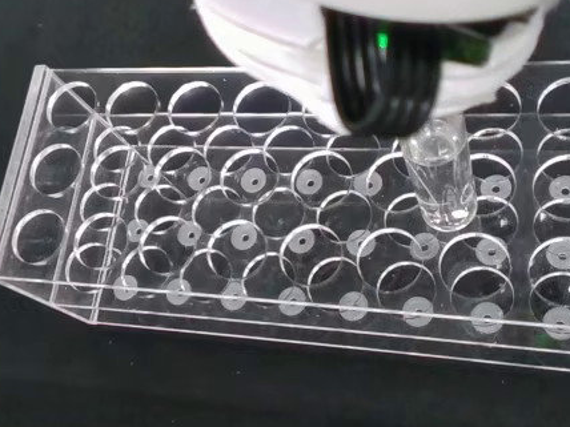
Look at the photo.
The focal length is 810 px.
Estimate the camera's range to the rack located at (232, 248). A rough figure will do.
Approx. 32cm
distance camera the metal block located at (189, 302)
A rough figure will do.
No metal block in this image
Given 10cm, is the spot at (111, 273) nearer the camera than that? Return a boolean.
False
